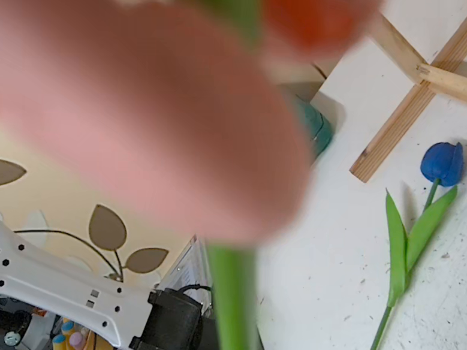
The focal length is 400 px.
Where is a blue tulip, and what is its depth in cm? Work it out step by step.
Location: (442, 162)
Endpoints: (442, 142), (442, 186)
Size in pixels = 186 - 142 = 44 px
Real size ≈ 4.0 cm
Depth = focal length × real size / size in pixels = 400 × 4.0 / 44 = 36.4 cm
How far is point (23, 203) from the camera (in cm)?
75.0
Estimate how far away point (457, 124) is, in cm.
42.3
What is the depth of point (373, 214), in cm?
46.3
